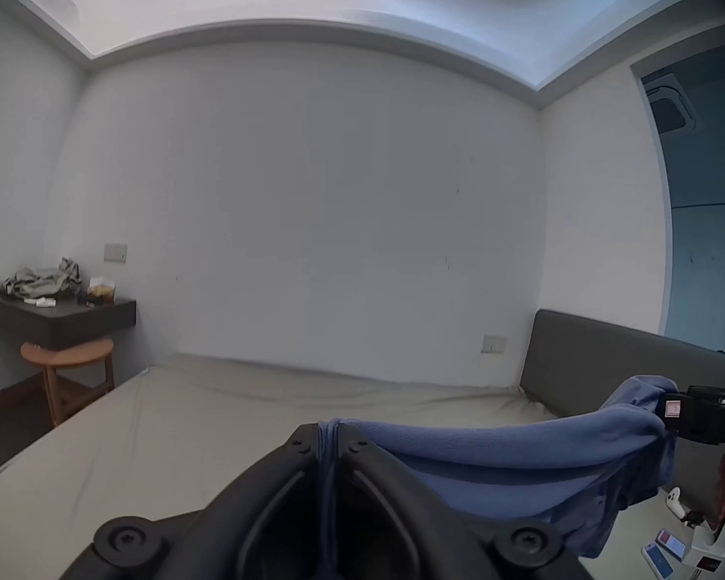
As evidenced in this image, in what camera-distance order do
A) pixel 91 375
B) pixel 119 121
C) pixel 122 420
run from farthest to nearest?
pixel 119 121 > pixel 91 375 > pixel 122 420

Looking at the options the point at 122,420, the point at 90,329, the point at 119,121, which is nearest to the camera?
the point at 122,420

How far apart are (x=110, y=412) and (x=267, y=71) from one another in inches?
69.80

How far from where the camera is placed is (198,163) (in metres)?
1.193

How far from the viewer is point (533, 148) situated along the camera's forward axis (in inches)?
58.80

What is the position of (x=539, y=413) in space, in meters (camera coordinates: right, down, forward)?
(0.928, 0.604, 1.177)

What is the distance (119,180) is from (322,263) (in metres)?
1.301

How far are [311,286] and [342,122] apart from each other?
2.857 feet

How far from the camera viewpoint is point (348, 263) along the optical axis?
53.11 inches

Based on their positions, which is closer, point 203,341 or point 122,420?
point 122,420

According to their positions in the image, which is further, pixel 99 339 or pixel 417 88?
pixel 417 88

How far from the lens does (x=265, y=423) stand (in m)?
0.815

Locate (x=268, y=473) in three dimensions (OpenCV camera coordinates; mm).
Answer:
(-26, 54, 68)

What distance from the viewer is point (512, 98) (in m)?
1.457

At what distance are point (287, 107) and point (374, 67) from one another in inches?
22.67

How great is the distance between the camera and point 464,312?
146.5cm

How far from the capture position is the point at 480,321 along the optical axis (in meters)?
1.484

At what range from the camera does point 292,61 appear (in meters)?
1.229

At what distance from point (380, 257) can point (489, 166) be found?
33.82 inches

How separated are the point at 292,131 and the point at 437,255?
3.197 ft

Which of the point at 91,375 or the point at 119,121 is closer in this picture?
the point at 91,375

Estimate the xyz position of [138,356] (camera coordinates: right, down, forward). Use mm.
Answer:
(-1244, 362, 1199)

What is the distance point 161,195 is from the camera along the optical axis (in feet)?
3.838
